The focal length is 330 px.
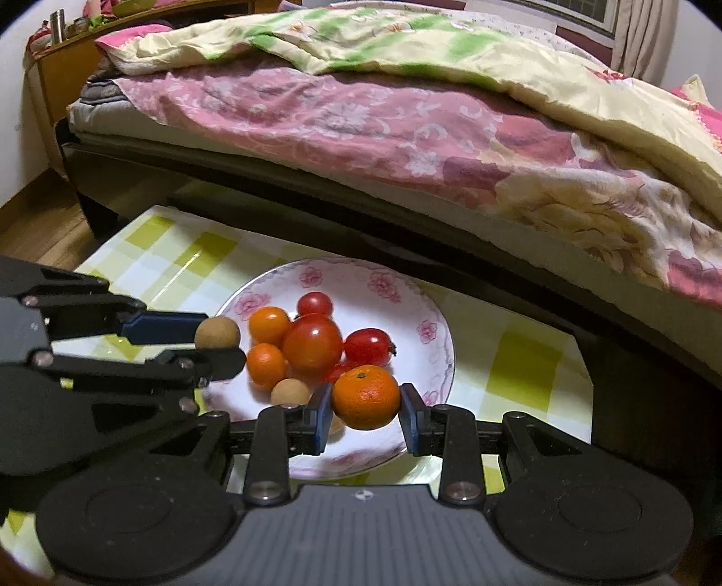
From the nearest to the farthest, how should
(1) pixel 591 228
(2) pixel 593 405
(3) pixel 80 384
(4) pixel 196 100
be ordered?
(3) pixel 80 384 < (1) pixel 591 228 < (2) pixel 593 405 < (4) pixel 196 100

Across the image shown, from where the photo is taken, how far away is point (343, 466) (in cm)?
18.2

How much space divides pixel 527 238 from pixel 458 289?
3.00 inches

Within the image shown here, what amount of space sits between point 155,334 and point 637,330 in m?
0.335

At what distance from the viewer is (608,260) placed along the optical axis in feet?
0.578

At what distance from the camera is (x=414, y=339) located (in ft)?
0.837

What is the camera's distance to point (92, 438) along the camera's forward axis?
6.5cm

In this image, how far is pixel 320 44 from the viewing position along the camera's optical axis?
0.859 feet

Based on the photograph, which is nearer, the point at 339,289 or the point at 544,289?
the point at 544,289

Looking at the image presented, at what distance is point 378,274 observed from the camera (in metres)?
0.278

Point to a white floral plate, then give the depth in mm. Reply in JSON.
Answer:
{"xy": [420, 293], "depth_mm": 260}

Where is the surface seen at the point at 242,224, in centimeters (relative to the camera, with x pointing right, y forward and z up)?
(-13.7, 35.8, 10.1)

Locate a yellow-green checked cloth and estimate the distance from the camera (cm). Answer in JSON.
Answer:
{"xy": [528, 370], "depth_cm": 24.7}

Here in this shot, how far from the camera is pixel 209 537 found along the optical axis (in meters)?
0.040

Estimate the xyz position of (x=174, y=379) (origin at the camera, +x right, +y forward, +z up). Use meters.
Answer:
(-0.071, 0.111, -0.025)

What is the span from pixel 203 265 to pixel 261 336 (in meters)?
0.142

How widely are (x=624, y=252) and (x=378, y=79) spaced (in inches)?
9.25

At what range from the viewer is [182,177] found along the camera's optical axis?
0.353 metres

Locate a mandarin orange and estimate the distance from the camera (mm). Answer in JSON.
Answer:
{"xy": [366, 397], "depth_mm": 128}
